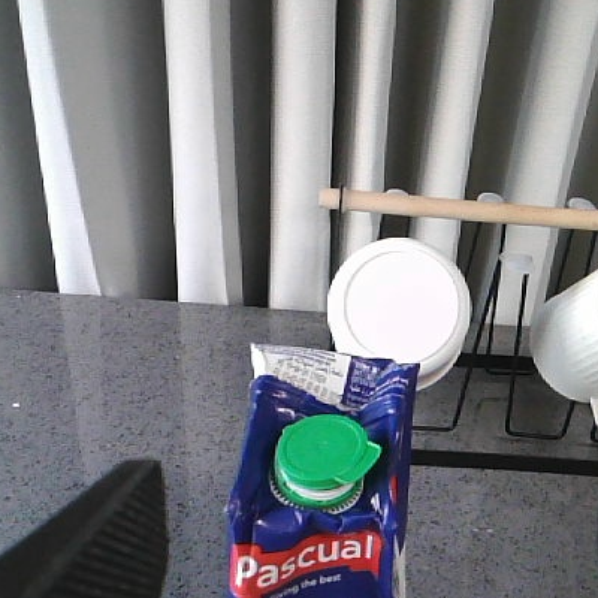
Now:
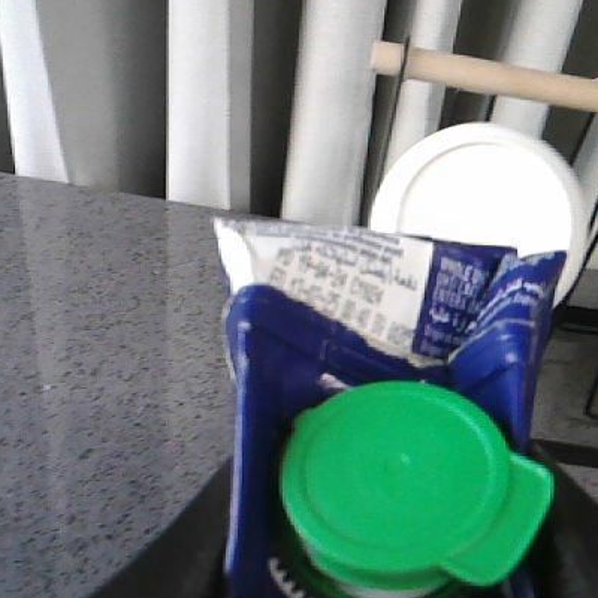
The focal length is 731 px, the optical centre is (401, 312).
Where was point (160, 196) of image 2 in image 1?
[173, 299]
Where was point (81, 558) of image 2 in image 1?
hidden
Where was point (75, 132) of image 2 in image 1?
[106, 256]
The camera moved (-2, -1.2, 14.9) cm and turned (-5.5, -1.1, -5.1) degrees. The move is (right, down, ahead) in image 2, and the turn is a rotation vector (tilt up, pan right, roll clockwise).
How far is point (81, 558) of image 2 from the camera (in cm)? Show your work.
Same point in image 1: hidden, so can't triangulate
Estimated depth ≈ 30.1 cm
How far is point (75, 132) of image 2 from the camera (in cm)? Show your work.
Same point in image 1: (106, 256)
Lens distortion: small
With the camera's turn undone = (106, 256) rotated by (5.5, 1.1, 5.1) degrees = (128, 160)
Shift in x = 128 - 75 = 53 px
Pixels from centre = 128 - 401 = -273 px
Depth = (focal length * move right - pixels from centre * move ahead) / shift = (731 * (-2) - (-273) * 14.9) / 53 = (-1462 - (-4067.7)) / 53 = 2605.7 / 53 = 49.2 cm
